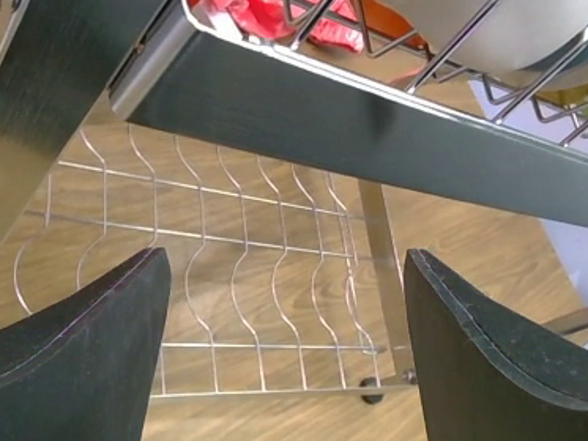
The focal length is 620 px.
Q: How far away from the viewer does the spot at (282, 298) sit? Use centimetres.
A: ~55.5 centimetres
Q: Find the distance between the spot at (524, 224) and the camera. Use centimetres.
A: ~85.4 centimetres
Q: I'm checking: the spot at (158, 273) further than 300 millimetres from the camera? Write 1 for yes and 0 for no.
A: 0
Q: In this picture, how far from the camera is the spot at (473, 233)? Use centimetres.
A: ~77.4 centimetres
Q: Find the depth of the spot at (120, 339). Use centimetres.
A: ~11.5 centimetres
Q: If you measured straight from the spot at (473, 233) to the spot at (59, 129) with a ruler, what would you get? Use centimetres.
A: ~70.6 centimetres
